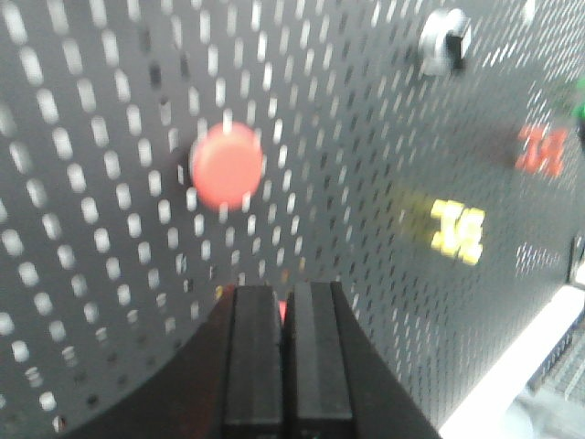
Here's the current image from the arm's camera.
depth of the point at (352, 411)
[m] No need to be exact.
about 0.07 m

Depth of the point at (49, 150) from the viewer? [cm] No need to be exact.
about 19 cm

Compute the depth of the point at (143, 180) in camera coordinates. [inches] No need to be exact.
about 9 in

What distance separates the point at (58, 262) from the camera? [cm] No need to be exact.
about 20 cm

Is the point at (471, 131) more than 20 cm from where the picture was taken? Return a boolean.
true

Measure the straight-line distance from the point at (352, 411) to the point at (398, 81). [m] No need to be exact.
about 0.29 m

